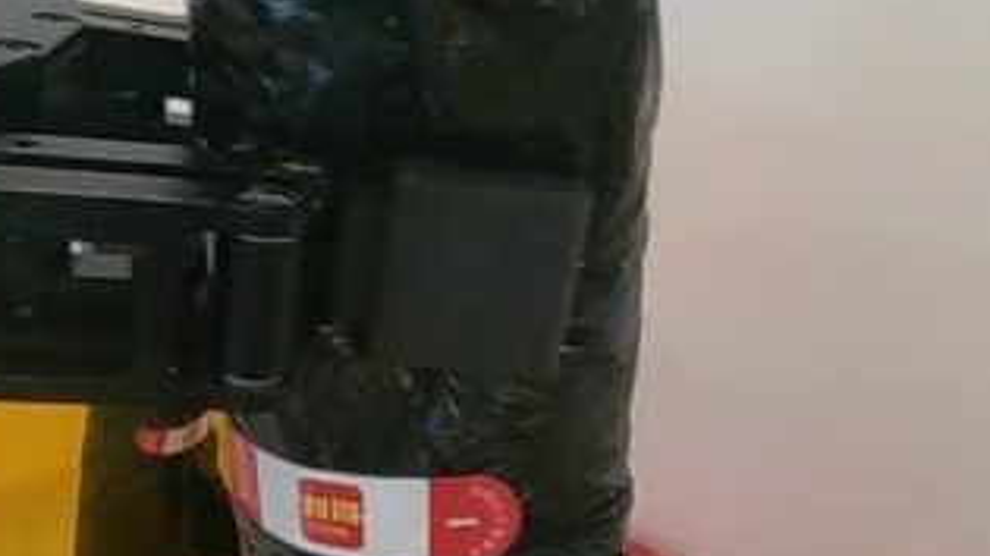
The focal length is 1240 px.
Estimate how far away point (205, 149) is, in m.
0.11
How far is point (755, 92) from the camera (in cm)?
36.0
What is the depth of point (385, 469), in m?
0.13
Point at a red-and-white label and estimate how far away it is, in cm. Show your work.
Pixel: (378, 523)
Opposite edges: (232, 488), (517, 534)
Span in the image = sqrt((517 - 232)^2 + (534 - 488)^2) = 289 px
Real span: about 3.4 cm
Depth = focal length * real span / span in the image = 1240 * 3.4 / 289 = 14.6 cm
